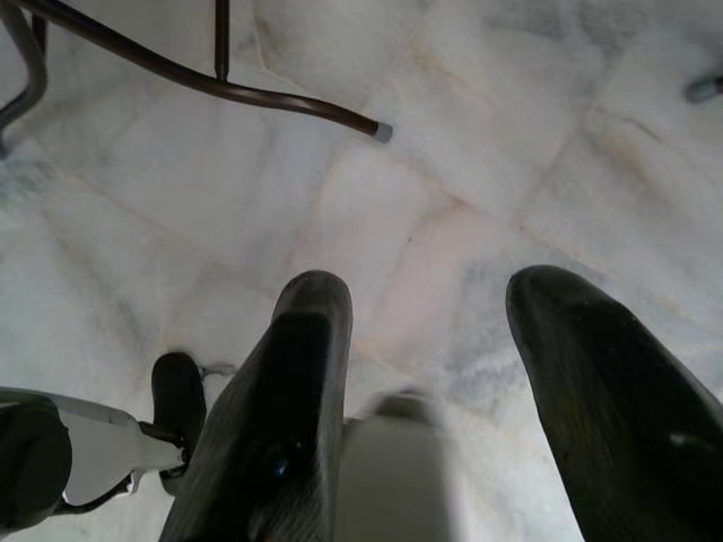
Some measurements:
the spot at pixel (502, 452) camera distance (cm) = 61
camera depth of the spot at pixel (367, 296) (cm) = 65
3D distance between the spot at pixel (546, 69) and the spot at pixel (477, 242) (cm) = 28
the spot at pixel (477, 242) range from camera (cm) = 64
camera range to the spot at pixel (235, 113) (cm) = 70
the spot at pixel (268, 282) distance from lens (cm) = 67
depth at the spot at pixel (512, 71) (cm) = 67
